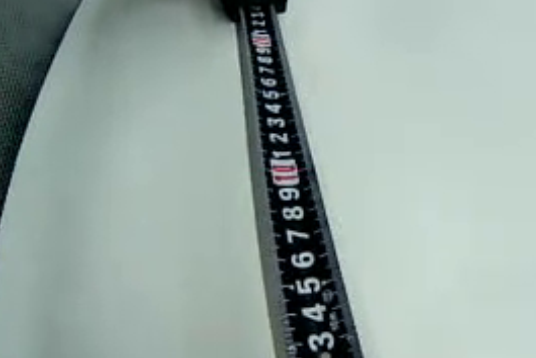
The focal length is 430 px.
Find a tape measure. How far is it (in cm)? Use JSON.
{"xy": [316, 336], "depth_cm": 13.5}
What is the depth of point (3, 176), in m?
0.215
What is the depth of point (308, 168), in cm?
17.9
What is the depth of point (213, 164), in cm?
19.1
